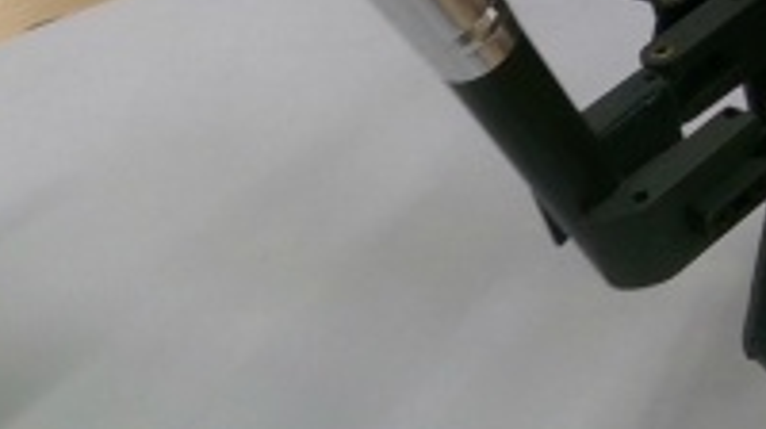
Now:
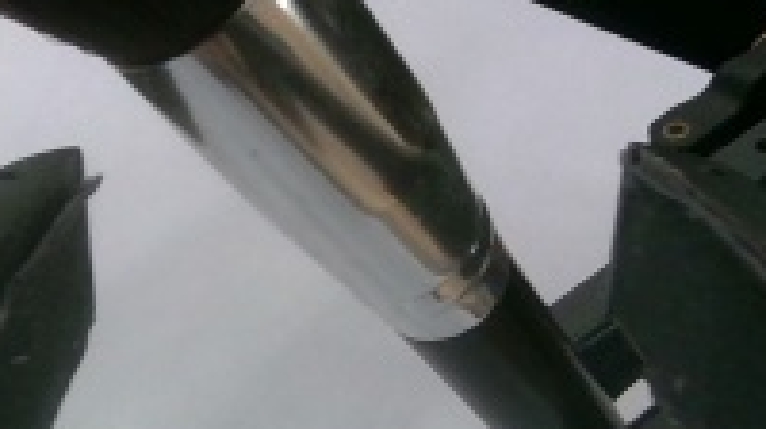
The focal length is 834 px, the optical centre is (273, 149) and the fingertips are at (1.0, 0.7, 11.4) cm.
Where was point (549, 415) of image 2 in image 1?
[571, 168]
